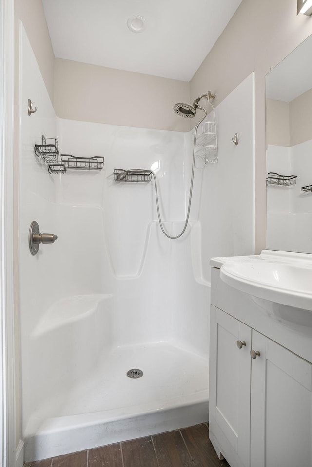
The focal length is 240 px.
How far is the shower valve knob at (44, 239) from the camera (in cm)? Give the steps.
Edges: (34, 221), (34, 256)
True size ≈ 18.2 cm
Size in pixels = 256 - 221 = 35 px
Depth = focal length × true size / size in pixels = 240 × 18.2 / 35 = 124.8 cm
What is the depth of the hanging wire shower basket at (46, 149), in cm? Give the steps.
Edges: (46, 137), (46, 163)
True size ≈ 16.8 cm
Size in pixels = 163 - 137 = 26 px
Depth = focal length × true size / size in pixels = 240 × 16.8 / 26 = 155.1 cm
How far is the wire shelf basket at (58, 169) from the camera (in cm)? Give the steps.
Edges: (47, 169), (66, 168)
True size ≈ 14.3 cm
Size in pixels = √((66 - 47)² + (169 - 168)²) = 19 px
Depth = focal length × true size / size in pixels = 240 × 14.3 / 19 = 180.6 cm
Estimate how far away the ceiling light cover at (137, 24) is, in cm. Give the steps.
Edges: (127, 24), (145, 24)
True size ≈ 12.6 cm
Size in pixels = 145 - 127 = 18 px
Depth = focal length × true size / size in pixels = 240 × 12.6 / 18 = 168.0 cm
